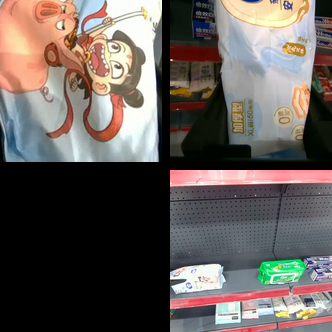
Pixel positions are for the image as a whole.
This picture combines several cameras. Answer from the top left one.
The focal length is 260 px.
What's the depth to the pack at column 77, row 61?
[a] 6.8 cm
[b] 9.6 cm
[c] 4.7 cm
[b] 9.6 cm
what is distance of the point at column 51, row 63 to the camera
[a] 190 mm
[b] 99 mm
[b] 99 mm
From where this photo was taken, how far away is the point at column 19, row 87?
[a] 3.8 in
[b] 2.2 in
[a] 3.8 in
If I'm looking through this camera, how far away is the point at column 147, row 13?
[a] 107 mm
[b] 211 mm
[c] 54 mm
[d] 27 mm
[a] 107 mm
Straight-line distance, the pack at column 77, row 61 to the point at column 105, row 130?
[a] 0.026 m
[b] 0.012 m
[a] 0.026 m
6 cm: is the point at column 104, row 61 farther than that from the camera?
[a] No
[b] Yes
[b] Yes
